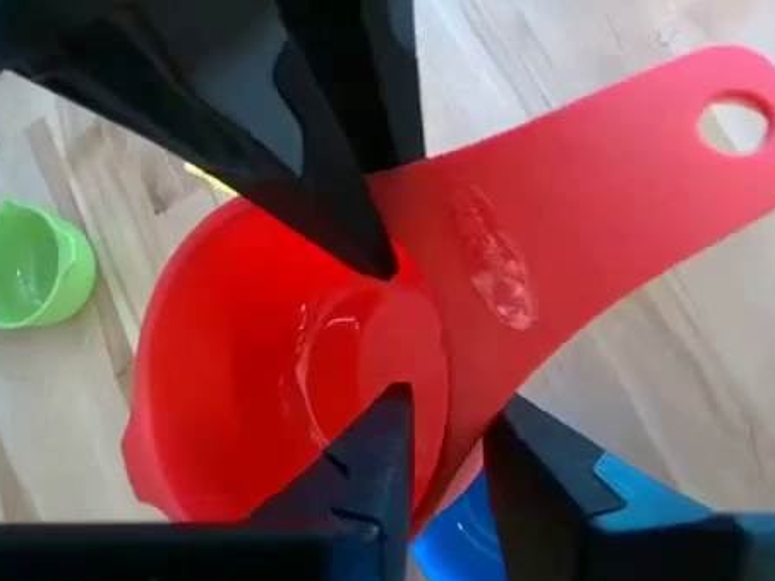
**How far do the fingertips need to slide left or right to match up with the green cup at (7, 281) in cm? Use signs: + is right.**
-23.2

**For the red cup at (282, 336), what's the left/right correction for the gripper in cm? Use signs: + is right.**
-4.0

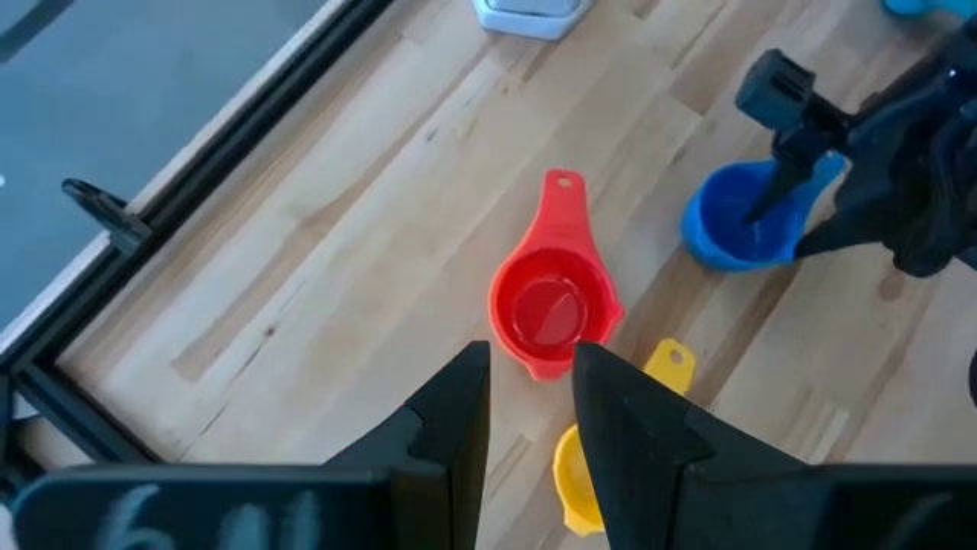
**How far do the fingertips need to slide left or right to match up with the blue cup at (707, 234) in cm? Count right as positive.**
14.0

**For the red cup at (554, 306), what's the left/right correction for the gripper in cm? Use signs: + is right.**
3.6

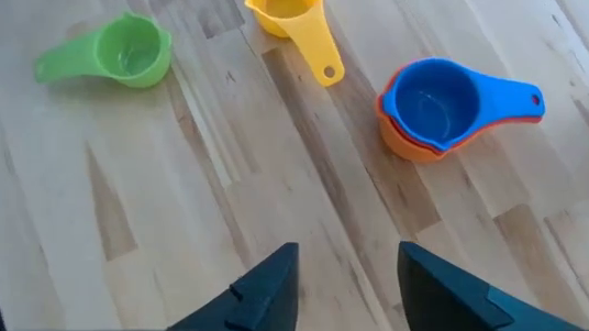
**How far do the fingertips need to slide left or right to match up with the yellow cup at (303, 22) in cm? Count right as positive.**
-2.6

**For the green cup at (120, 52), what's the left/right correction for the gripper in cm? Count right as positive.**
-20.8

